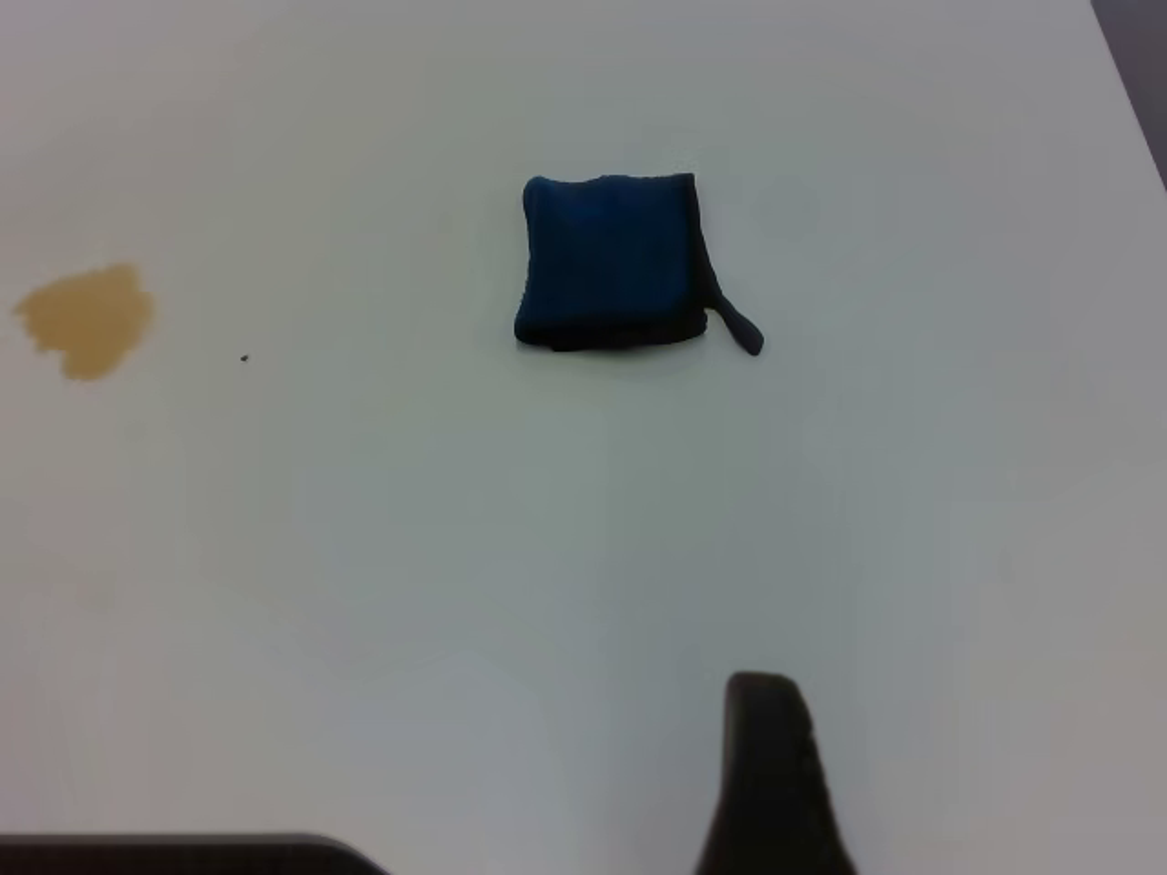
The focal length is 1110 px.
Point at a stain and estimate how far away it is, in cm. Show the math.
Location: (82, 319)
Endpoints: (39, 349), (144, 290)
Apparent span = sqrt((144 - 39)^2 + (349 - 290)^2) = 120 px
Real span: about 6.2 cm
Depth = focal length * real span / apparent span = 1110 * 6.2 / 120 = 57.4 cm
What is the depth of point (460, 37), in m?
0.720
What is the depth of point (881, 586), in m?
0.511
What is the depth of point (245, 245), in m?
0.628
